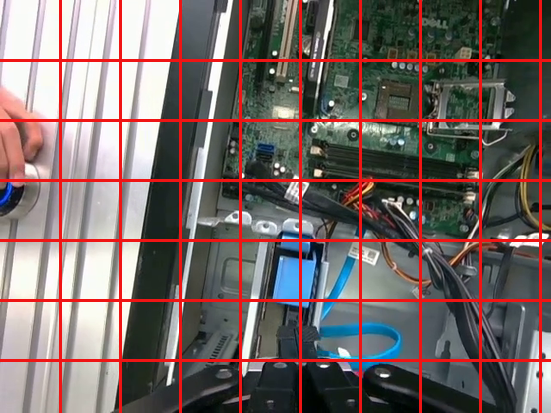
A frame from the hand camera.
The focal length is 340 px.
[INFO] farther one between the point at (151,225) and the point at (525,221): point at (525,221)
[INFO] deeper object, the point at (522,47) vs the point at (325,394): point at (522,47)
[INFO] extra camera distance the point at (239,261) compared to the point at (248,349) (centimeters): 15.4
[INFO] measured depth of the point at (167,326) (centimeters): 18.5
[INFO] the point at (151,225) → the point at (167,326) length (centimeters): 5.5
